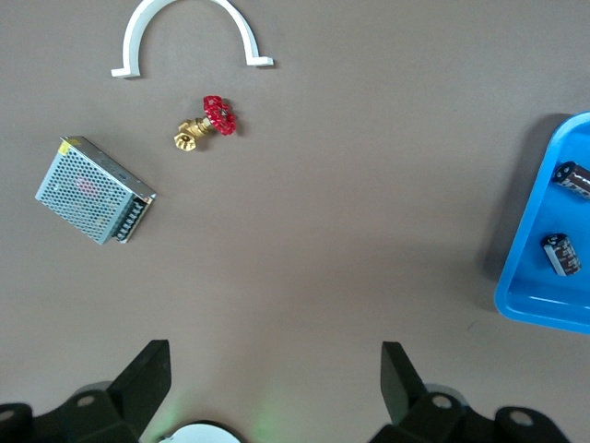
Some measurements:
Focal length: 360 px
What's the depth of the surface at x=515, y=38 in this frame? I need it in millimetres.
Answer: 399 mm
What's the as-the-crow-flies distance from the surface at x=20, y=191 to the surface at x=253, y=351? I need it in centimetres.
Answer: 42.4 cm
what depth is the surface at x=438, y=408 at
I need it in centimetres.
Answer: 10.1 cm
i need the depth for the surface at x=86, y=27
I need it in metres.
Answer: 0.447 m
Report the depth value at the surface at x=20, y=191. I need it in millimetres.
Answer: 527 mm
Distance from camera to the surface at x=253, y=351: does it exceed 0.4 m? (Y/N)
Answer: Y
